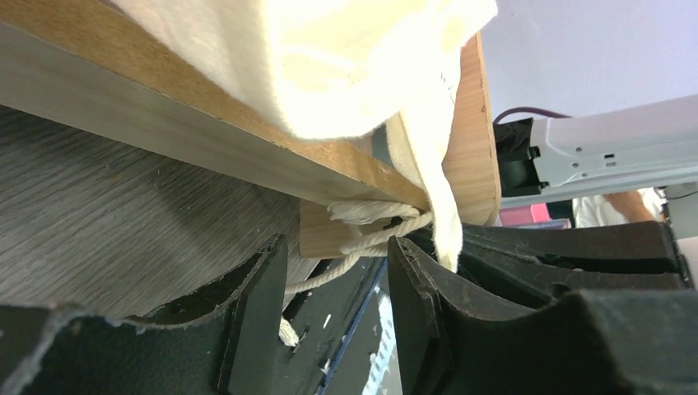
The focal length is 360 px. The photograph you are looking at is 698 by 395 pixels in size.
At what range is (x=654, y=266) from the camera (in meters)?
0.15

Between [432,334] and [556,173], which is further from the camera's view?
[556,173]

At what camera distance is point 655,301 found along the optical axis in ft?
0.11

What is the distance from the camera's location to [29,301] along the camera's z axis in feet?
0.47

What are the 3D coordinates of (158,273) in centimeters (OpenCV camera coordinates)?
(-10.1, 4.0, 18.8)

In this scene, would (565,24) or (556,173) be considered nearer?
(556,173)

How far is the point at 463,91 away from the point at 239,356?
8.09 inches

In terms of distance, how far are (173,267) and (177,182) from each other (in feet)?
0.16

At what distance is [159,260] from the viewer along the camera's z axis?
0.19 meters

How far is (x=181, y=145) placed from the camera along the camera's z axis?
0.365 feet

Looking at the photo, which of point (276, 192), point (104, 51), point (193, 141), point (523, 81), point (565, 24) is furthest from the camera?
point (523, 81)

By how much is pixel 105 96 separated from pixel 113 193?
0.12 meters

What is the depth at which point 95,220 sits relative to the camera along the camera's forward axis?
6.60 inches

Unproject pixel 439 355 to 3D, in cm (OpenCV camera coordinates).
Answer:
(1.8, 3.2, 7.1)

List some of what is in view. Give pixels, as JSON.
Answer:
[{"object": "white rope", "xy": [362, 247]}]

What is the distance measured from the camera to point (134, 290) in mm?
177

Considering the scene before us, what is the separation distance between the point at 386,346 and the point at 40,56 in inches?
13.59

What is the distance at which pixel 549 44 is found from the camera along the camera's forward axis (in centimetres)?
61.0
